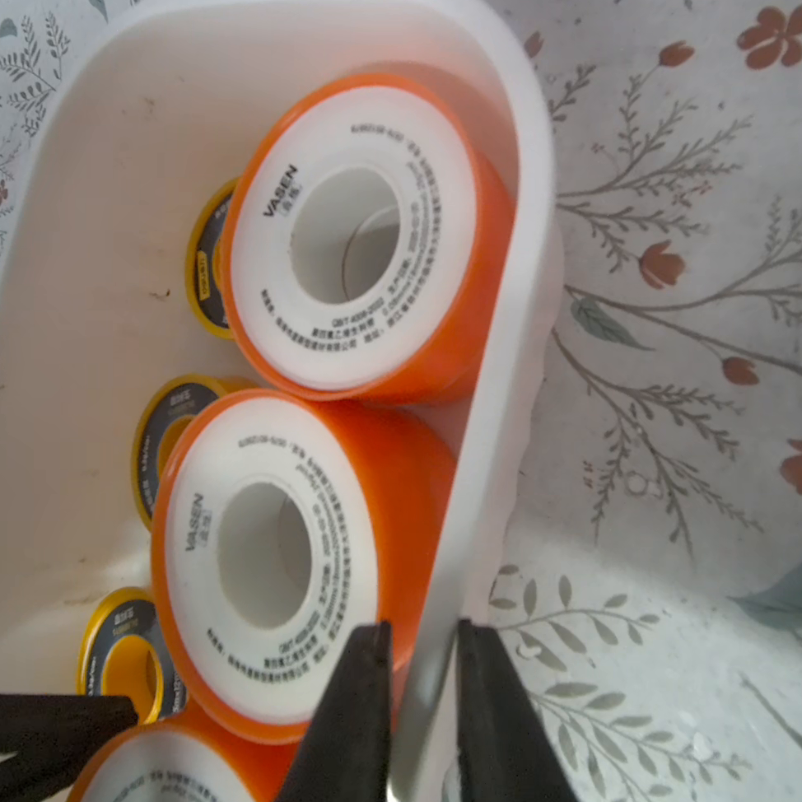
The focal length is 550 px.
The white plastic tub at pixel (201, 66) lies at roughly 16.3 cm from the camera.
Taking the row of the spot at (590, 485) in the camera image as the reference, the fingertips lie below it.
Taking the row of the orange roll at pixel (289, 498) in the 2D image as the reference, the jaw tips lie below it.
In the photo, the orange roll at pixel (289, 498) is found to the left of the gripper.
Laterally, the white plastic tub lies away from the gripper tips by 6.7 cm to the left.
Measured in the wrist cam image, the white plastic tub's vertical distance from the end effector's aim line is 8.4 cm up.
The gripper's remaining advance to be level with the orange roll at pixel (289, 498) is 4.3 cm.
